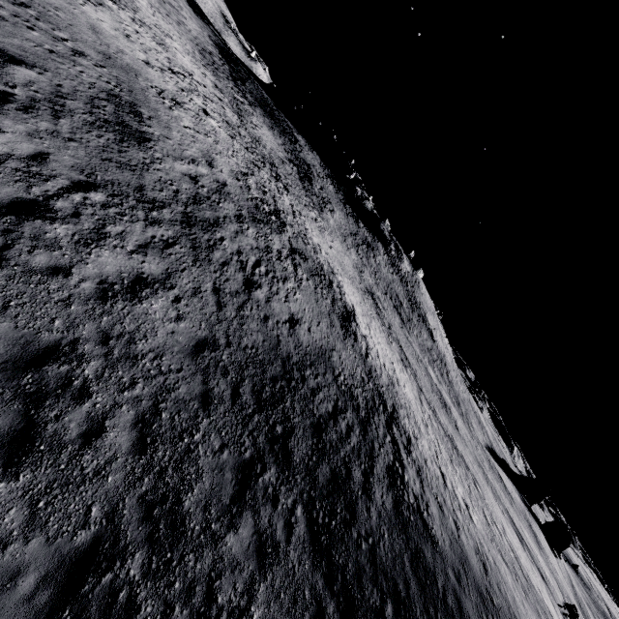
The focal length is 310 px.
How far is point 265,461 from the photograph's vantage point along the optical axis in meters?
9.54

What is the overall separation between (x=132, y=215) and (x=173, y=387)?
21.0 ft

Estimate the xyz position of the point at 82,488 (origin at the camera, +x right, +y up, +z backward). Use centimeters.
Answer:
(-433, -343, -591)

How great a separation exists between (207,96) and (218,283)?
23.4m

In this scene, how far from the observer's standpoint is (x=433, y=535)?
14516 millimetres

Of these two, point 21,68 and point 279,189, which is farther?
point 279,189

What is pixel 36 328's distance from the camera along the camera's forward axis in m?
6.77

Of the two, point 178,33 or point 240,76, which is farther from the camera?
point 240,76

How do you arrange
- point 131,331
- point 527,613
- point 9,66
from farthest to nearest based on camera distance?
point 527,613
point 9,66
point 131,331

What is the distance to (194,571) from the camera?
6539 millimetres

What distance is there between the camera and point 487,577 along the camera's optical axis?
1647cm

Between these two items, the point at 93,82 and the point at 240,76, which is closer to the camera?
the point at 93,82

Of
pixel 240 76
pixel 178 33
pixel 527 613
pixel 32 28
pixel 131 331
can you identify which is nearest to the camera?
pixel 131 331

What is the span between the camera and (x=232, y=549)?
7352 millimetres

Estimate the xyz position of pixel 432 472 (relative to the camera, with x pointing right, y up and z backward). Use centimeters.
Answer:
(769, -1016, -1930)

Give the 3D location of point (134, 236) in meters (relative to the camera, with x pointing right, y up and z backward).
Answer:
(-5.87, 2.46, -10.41)

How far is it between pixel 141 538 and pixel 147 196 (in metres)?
11.0

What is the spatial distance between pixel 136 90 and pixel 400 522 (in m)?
23.7

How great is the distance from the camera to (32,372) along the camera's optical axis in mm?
6305

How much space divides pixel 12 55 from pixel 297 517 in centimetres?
1726

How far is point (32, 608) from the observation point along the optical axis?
4.70m

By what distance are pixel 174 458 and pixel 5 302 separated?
5.03 metres

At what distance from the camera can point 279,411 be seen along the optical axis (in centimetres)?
1127
